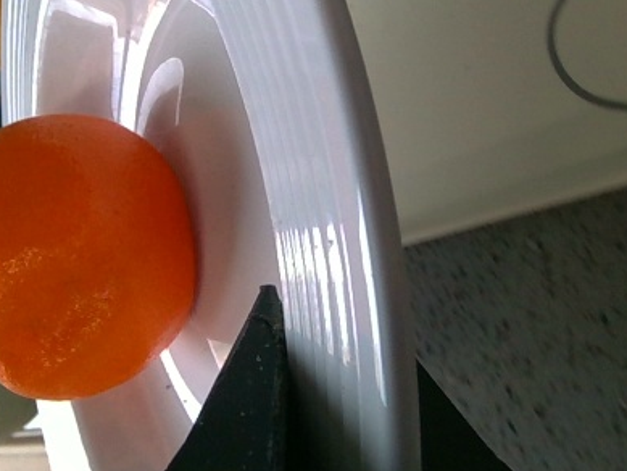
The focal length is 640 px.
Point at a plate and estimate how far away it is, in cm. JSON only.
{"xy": [174, 7], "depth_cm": 16.2}
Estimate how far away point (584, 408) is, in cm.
16.9
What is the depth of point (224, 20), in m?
0.083
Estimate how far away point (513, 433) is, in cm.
18.3
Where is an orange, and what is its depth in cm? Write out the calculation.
Pixel: (66, 210)
Endpoints: (58, 114), (87, 393)
Span in pixels = √((87 - 58)² + (393 - 114)²) = 281 px
Physical span ≈ 6.8 cm
Depth = focal length × physical span / span in pixels = 640 × 6.8 / 281 = 15.5 cm
